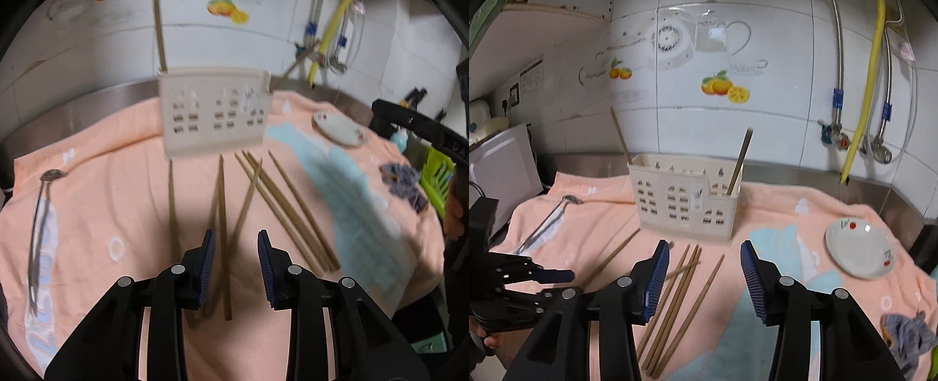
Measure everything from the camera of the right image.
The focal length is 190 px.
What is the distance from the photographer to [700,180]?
0.290 meters

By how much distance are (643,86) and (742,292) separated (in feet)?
1.460

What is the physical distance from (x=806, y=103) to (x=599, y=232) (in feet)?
1.680

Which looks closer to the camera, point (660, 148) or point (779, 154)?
point (779, 154)

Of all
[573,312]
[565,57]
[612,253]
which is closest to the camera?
[573,312]

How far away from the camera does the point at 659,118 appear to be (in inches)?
16.07

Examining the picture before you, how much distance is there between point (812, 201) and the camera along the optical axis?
399 mm

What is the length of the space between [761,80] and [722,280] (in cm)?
37.7

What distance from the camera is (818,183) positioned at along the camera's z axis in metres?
0.389

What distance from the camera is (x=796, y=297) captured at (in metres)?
0.063

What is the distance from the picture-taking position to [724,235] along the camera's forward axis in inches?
13.53

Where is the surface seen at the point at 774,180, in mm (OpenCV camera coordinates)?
(155, -24, 405)

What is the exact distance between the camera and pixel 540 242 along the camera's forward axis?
31.5cm

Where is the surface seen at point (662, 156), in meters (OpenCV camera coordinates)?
(-0.077, -0.064, 0.358)

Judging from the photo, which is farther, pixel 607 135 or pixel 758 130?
pixel 607 135

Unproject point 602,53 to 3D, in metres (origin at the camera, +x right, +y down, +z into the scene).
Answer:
(-0.243, -0.334, 0.337)

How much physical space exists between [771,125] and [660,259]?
367mm

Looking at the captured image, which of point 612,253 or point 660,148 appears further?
point 660,148

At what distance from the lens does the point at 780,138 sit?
384mm

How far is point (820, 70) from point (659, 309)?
1.703ft

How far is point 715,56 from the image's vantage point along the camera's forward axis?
322 mm

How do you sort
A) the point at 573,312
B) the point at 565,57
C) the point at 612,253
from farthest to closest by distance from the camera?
the point at 565,57 > the point at 612,253 > the point at 573,312

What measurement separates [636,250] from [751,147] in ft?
1.032
